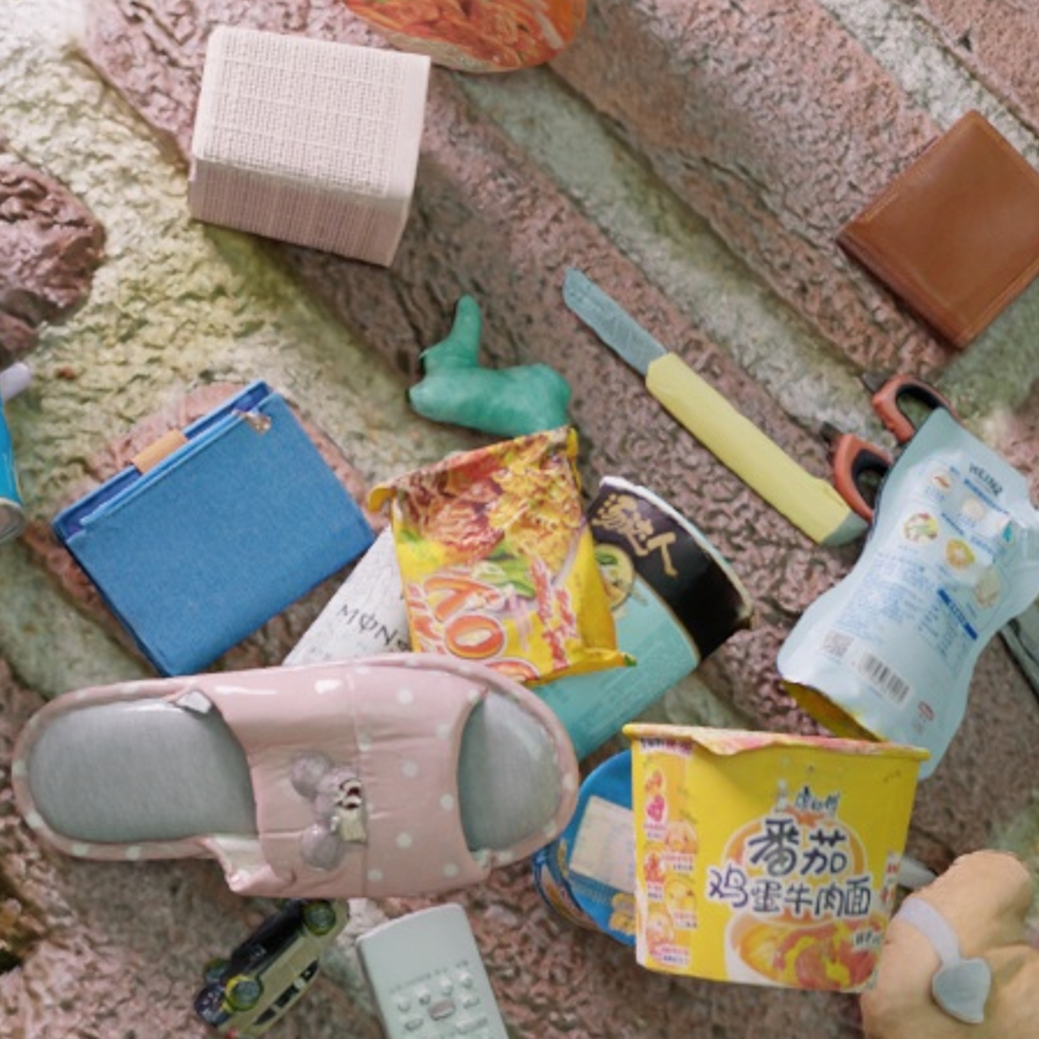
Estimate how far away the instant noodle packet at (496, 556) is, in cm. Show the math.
Opposite edges: (467, 450), (530, 683)
Real size ≈ 11.7 cm
Size in the image = sqrt((530 - 467)^2 + (683 - 450)^2) = 241 px
Focal length ≈ 2120 px
Depth = focal length * real size / size in the image = 2120 * 11.7 / 241 = 102.9 cm
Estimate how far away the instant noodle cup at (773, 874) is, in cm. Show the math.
Opposite edges: (633, 841), (906, 841)
Real size ≈ 12.3 cm
Size in the image = 906 - 633 = 273 px
Depth = focal length * real size / size in the image = 2120 * 12.3 / 273 = 95.5 cm
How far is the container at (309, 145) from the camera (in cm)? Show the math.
Opposite edges: (193, 122), (419, 161)
Real size ≈ 11.8 cm
Size in the image = sqrt((419 - 193)^2 + (161 - 122)^2) = 229 px
Depth = focal length * real size / size in the image = 2120 * 11.8 / 229 = 109.2 cm
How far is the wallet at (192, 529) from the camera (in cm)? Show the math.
Opposite edges: (109, 608), (325, 457)
Real size ≈ 13.2 cm
Size in the image = sqrt((325 - 109)^2 + (608 - 457)^2) = 264 px
Depth = focal length * real size / size in the image = 2120 * 13.2 / 264 = 106.0 cm
